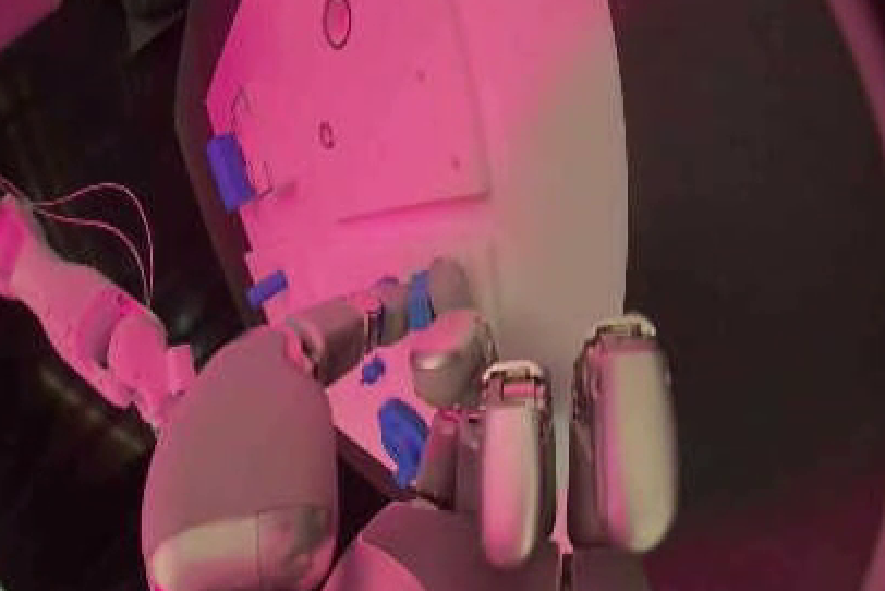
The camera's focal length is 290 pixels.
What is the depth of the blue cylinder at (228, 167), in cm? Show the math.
Actual size ~ 6.4 cm
Edges: (218, 136), (241, 206)
Apparent size = sqrt((241 - 218)**2 + (206 - 136)**2) = 74 px
Depth = focal length * actual size / apparent size = 290 * 6.4 / 74 = 25.1 cm
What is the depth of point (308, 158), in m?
0.169
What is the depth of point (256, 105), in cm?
17.8
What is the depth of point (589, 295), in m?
0.098
